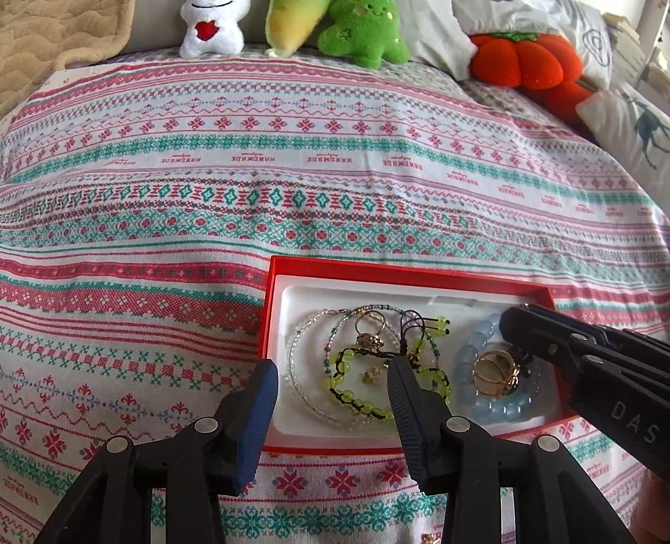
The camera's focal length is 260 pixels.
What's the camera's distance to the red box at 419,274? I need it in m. Approximately 0.162 m.
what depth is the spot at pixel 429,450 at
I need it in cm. Approximately 6.9 cm.
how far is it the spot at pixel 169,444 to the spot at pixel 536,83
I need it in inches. Approximately 34.1 in.
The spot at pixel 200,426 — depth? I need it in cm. Approximately 7.4 cm.
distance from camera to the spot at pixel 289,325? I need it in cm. Approximately 15.1 cm.
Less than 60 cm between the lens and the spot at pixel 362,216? Yes.
